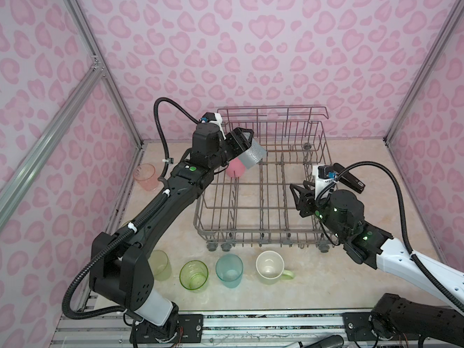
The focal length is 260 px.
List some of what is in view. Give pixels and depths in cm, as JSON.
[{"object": "cream green-handled mug", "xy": [270, 269], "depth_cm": 84.4}, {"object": "transparent pink cup", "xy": [151, 180], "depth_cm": 103.0}, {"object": "black stapler", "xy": [353, 180], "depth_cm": 103.7}, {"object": "green transparent glass cup", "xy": [193, 275], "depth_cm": 84.2}, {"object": "teal plastic cup", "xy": [229, 268], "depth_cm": 85.3}]
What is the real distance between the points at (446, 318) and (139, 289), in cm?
59.1
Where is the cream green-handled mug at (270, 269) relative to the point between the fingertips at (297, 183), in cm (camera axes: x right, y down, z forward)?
-7.3, 28.2, 7.0
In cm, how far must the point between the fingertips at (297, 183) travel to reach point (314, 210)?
11.9
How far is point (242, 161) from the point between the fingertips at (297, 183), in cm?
17.5
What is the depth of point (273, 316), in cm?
77.6
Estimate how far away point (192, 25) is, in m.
0.881
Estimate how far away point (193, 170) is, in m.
0.597
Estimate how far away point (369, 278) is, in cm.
83.7
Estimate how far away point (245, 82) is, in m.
1.039
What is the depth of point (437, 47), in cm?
90.4
